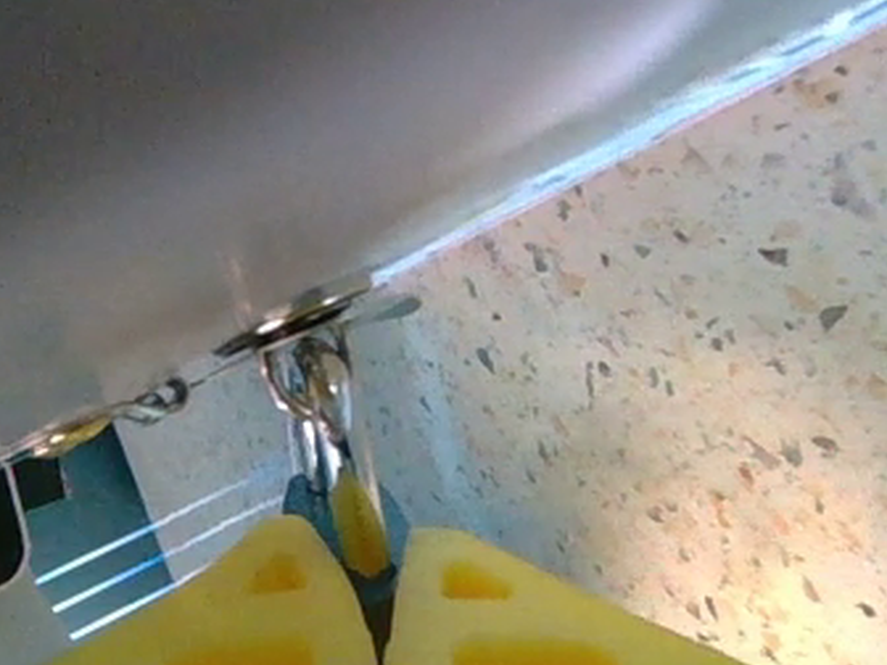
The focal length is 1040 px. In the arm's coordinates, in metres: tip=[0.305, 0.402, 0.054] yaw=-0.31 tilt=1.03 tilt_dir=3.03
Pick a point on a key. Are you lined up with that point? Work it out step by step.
Key: at (357, 523)
Spot straight below the gripper: (704, 404)
Error right in the picture ≈ -0.002 m
Error up in the picture ≈ 0.009 m (as if seen from straight overhead; perspective puts the point's pixel below the landing spot)
Picture right, in the arm's axes = (cos(yaw), sin(yaw)) = (cos(-0.31), sin(-0.31)) = (0.952, -0.305)
Picture up, in the arm's axes = (-sin(yaw), cos(yaw)) = (0.305, 0.952)
Move = error right × picture right + error up × picture up = -0.002 × (0.952, -0.305) + 0.009 × (0.305, 0.952) = (0.001, 0.009) m
Target = tip + move = (0.305, 0.402) + (0.001, 0.009) = (0.306, 0.411) m
Length of the move = √(0.001² + 0.009²) = 0.009 m
Lined up (within 0.02 m)? 0.009 < 0.02, so yes
